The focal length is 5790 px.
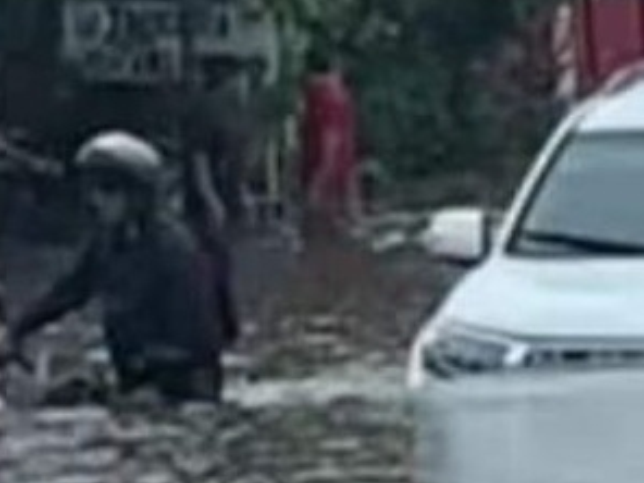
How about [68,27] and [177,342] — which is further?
[68,27]

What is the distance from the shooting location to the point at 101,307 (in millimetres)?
18953

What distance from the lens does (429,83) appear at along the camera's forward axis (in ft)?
143

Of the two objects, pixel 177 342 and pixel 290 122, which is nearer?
pixel 177 342

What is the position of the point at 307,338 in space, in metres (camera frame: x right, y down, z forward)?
(-0.07, 0.45, 26.85)

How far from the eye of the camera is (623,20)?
54.2 meters

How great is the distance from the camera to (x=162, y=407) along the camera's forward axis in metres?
18.2

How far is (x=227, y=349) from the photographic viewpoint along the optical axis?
1953 centimetres

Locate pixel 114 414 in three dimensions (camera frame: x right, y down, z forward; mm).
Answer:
(-646, 537, 18003)

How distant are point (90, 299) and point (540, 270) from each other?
1630mm

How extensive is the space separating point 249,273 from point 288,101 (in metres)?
5.76

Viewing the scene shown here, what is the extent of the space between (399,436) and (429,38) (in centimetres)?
2657

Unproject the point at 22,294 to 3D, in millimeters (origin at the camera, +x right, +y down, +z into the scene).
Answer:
(-1616, 288, 31296)

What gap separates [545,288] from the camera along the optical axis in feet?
58.2

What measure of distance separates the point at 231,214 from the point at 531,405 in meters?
21.1

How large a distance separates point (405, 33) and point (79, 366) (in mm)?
22112

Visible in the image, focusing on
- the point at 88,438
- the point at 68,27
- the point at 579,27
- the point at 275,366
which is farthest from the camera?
the point at 579,27

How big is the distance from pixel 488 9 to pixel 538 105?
10.3 feet

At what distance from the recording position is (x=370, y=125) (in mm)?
42996

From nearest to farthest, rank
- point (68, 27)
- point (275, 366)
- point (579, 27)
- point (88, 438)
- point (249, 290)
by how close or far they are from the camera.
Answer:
point (88, 438) < point (275, 366) < point (249, 290) < point (68, 27) < point (579, 27)

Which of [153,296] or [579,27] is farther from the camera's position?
[579,27]

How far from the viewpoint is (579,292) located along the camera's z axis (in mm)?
17598

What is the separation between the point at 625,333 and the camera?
17.1 m
